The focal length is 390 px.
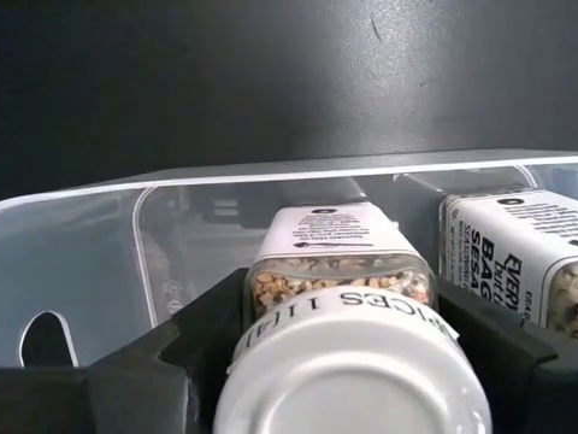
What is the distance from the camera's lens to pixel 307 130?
6.28 inches

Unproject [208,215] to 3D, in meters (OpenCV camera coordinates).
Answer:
(-0.034, -0.001, 0.169)

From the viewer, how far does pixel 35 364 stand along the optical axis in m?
0.191

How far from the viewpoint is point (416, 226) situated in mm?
167

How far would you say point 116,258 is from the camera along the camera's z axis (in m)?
0.176

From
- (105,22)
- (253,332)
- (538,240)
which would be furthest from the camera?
(105,22)

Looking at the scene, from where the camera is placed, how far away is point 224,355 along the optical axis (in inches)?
3.10

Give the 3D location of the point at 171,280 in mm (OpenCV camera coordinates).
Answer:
(-53, 29, 177)

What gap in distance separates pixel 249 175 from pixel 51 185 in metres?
0.087

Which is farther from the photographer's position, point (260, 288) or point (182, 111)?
point (182, 111)

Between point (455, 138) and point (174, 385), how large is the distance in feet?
0.475

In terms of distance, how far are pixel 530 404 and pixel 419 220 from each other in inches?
4.39

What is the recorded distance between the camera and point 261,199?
167mm

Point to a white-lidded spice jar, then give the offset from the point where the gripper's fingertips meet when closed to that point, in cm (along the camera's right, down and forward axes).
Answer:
[347,316], offset (-0.4, -0.4, -4.8)

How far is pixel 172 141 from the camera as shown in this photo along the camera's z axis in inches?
6.39

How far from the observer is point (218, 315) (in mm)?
77

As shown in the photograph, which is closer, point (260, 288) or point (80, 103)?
point (260, 288)

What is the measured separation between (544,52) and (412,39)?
0.172 ft
